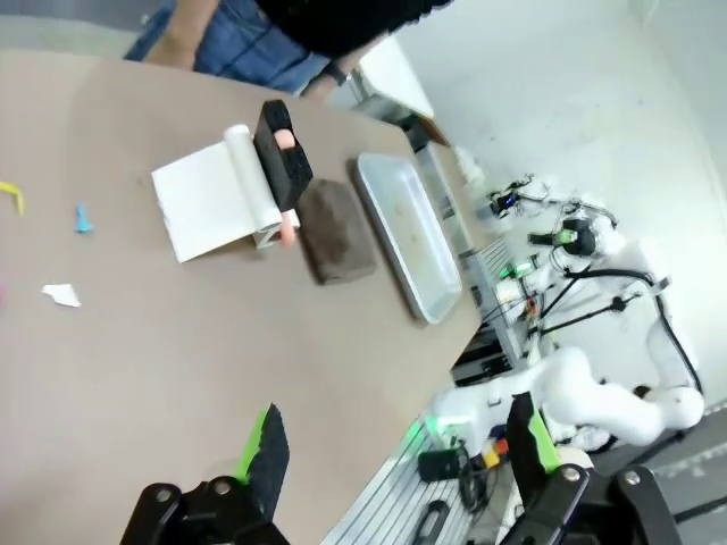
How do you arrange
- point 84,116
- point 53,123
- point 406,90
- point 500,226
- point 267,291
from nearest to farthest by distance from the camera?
1. point 53,123
2. point 84,116
3. point 267,291
4. point 406,90
5. point 500,226

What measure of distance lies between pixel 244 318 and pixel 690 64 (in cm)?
344.4

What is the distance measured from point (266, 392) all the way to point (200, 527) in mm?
353

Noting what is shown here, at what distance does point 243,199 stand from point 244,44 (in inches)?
15.12

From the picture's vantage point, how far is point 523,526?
0.234 ft

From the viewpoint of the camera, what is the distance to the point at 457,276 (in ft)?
3.291

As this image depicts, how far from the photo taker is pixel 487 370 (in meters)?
2.041

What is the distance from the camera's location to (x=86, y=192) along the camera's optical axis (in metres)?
0.312

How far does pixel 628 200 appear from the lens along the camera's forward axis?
3.000 meters

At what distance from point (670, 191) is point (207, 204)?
3731 mm

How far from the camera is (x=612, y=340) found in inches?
124.60

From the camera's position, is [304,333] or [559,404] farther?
[559,404]

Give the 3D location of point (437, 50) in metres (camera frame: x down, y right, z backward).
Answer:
(-1.980, 0.642, -3.162)

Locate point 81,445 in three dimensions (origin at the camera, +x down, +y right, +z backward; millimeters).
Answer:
(125, -211, -239)

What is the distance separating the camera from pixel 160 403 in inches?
12.32

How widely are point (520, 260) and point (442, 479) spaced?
2318mm

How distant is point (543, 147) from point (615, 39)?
1.265 metres

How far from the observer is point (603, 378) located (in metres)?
3.250

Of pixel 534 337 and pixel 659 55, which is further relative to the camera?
pixel 659 55

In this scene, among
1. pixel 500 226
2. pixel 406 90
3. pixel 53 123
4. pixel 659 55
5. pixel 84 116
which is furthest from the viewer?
pixel 659 55

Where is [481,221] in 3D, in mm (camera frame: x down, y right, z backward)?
(-324, 666, -2266)

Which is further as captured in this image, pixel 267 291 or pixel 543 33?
pixel 543 33

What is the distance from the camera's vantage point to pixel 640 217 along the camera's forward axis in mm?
2978
